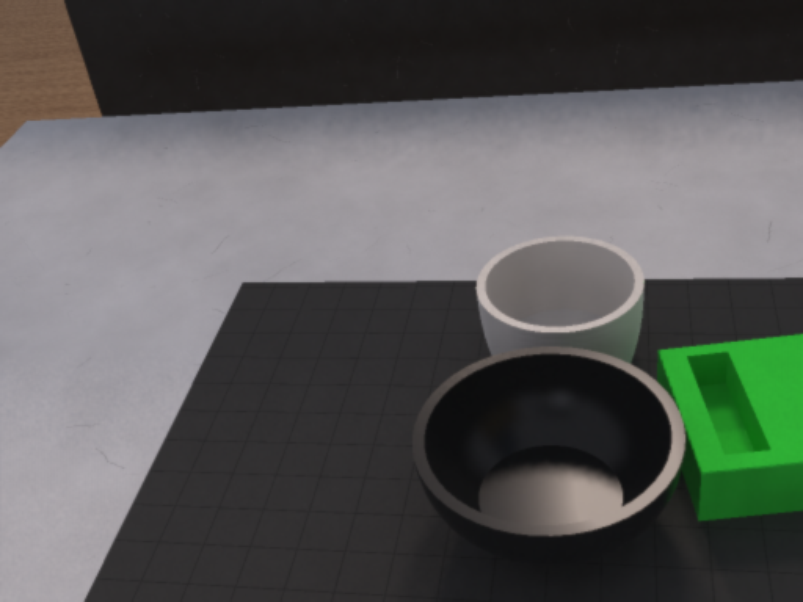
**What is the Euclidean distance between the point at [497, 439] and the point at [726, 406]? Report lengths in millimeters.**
96 mm

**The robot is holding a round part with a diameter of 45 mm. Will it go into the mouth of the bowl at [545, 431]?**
Yep

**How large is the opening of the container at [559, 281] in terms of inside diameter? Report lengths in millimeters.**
66 mm

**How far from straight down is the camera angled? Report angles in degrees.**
54 degrees

